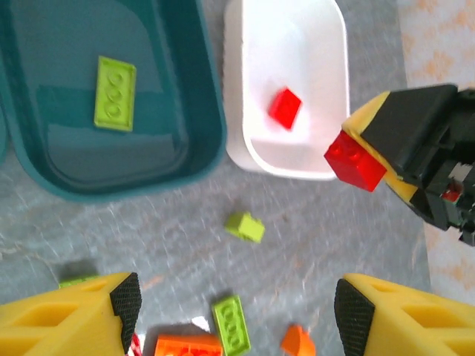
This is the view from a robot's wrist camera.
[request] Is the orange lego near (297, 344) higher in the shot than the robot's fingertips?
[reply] No
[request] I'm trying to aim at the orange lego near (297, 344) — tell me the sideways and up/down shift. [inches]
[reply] Right 2.9 in, down 10.3 in
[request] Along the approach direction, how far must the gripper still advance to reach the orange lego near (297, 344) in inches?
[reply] 6.3 in
